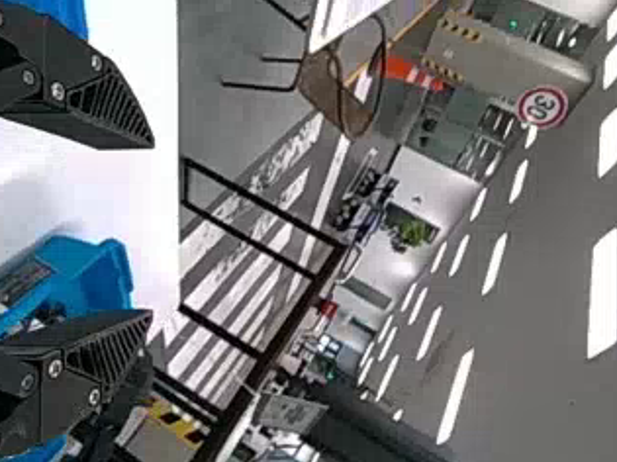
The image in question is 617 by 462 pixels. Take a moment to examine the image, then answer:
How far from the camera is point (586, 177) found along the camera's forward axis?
16.243 feet

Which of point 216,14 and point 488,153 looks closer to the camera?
point 216,14

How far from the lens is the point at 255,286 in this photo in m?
5.072

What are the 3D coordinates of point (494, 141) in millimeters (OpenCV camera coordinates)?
(4547, -2190, 10500)

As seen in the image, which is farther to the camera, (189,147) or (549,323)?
(549,323)

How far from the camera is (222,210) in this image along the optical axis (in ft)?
9.845

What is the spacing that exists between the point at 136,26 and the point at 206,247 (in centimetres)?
272.5

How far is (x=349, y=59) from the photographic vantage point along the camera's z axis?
13.101 ft

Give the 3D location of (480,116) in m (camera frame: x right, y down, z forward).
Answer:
(4.176, -2.792, 10.398)

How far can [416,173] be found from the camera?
34.452 feet

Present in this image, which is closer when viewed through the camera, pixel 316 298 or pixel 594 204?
pixel 316 298

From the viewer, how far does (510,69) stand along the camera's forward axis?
7100 millimetres

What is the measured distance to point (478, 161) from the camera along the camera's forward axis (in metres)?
10.813

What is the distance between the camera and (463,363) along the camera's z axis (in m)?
5.490

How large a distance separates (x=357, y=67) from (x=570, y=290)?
295.5cm

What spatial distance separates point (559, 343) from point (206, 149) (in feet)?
10.785

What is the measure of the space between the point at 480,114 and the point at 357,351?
6464 mm

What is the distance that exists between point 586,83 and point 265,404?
297.81 inches

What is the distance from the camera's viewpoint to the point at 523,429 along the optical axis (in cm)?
341.6

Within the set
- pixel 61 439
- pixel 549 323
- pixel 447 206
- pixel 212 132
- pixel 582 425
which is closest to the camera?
pixel 61 439

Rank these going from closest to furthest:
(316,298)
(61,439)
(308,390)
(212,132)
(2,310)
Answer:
(2,310)
(61,439)
(316,298)
(308,390)
(212,132)

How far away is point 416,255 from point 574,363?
6721mm

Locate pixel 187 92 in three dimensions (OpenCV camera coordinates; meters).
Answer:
(-0.556, -0.632, 1.911)
